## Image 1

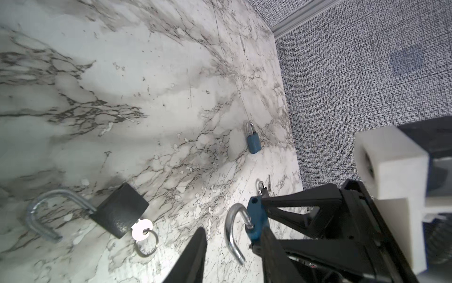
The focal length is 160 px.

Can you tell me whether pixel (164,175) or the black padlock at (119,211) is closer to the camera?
black padlock at (119,211)

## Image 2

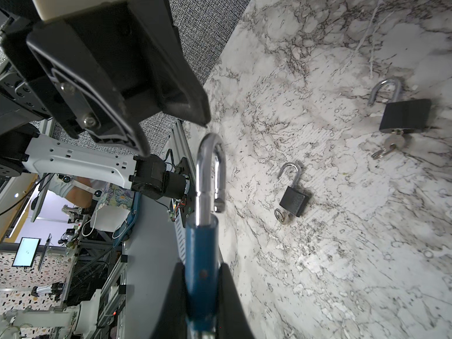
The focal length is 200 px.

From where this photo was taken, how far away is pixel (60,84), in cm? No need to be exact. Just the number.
10

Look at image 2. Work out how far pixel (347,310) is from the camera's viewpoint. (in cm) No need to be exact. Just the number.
21

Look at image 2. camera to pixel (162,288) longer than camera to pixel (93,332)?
No.

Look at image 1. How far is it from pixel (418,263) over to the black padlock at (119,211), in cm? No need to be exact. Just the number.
21

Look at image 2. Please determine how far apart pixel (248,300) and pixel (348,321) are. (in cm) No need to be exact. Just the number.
13

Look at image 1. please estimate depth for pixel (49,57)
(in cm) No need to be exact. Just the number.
12

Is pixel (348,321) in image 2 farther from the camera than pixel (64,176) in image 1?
Yes.

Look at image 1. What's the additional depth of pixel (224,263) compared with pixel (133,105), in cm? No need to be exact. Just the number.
7

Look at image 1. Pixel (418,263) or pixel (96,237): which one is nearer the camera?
pixel (418,263)

